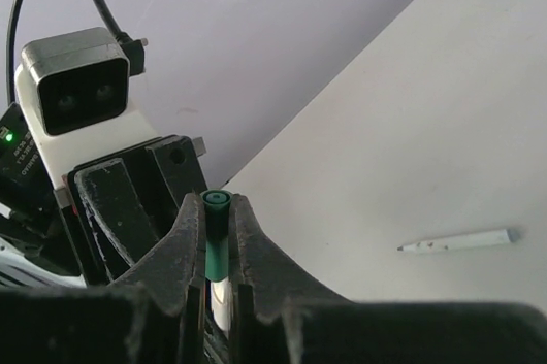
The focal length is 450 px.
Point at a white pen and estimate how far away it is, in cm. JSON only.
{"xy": [495, 237], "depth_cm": 40.6}
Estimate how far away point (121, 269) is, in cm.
20.0
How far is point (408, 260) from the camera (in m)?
0.458
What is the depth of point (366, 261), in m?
0.490
